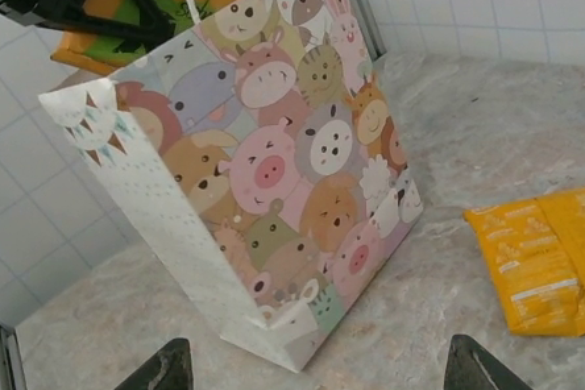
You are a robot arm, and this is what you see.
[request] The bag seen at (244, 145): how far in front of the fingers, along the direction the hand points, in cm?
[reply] 24.2 cm
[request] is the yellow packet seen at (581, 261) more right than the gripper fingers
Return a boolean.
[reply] true
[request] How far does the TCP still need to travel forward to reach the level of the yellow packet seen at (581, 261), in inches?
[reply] 9.4 in
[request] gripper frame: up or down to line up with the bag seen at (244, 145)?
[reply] down
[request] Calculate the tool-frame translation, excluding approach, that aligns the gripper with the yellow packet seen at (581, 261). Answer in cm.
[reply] 19.2 cm to the right and 14.5 cm down
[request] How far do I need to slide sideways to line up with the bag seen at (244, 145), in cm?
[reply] 4.8 cm to the left
